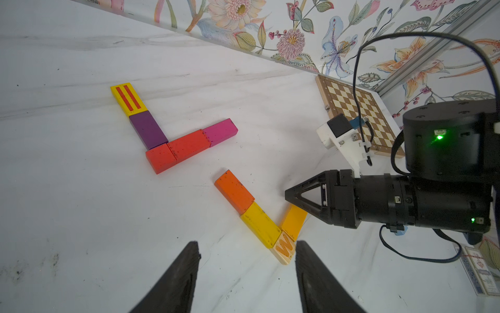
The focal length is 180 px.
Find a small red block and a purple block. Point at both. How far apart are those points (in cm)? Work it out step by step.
Small red block: at (160, 157), depth ≈ 24.3 cm
Purple block: at (148, 129), depth ≈ 25.6 cm
Gap in the image plane ≈ 4.4 cm
Depth gap = 25.6 − 24.3 = 1.3 cm
Straight-line distance = √(gap in the image plane² + depth gap²) = √(4.4² + 1.3²) = 4.6 cm
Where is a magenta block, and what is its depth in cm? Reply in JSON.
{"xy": [221, 131], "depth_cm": 30.2}
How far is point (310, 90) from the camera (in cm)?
50.3
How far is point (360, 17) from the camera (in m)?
0.50
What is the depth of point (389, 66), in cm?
65.6
